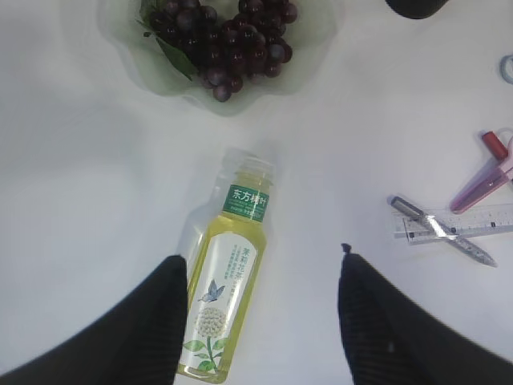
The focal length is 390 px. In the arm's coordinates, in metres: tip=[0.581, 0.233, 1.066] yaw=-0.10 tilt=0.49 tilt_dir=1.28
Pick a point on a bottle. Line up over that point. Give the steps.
Bottle: pixel (225, 270)
Spot straight below the gripper: (232, 244)
Error right in the picture: about -0.006 m
Error up in the picture: about -0.022 m
Picture right, in the arm's axes = (cos(yaw), sin(yaw)) = (cos(-0.10), sin(-0.10)) = (0.995, -0.100)
Picture up, in the arm's axes = (-sin(yaw), cos(yaw)) = (0.100, 0.995)
Move = error right * picture right + error up * picture up = -0.006 * (0.995, -0.100) + (-0.022) * (0.100, 0.995) = (-0.008, -0.021) m
Target = tip + move = (0.581, 0.233) + (-0.008, -0.021) = (0.573, 0.212) m
Distance to move = sqrt((-0.008)^2 + (-0.021)^2) = 0.022 m
Lined up before the move (within 0.02 m)? 0.022 >= 0.02, so no
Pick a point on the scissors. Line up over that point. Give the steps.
Scissors: pixel (499, 176)
Spot straight below the gripper: (232, 244)
Error right in the picture: about 0.292 m
Error up in the picture: about 0.076 m
Picture right, in the arm's axes = (cos(yaw), sin(yaw)) = (cos(-0.10), sin(-0.10)) = (0.995, -0.100)
Picture up, in the arm's axes = (-sin(yaw), cos(yaw)) = (0.100, 0.995)
Move = error right * picture right + error up * picture up = 0.292 * (0.995, -0.100) + 0.076 * (0.100, 0.995) = (0.298, 0.046) m
Target = tip + move = (0.581, 0.233) + (0.298, 0.046) = (0.879, 0.279) m
Distance to move = sqrt(0.298^2 + 0.046^2) = 0.302 m
Lined up before the move (within 0.02 m)? 0.302 >= 0.02, so no
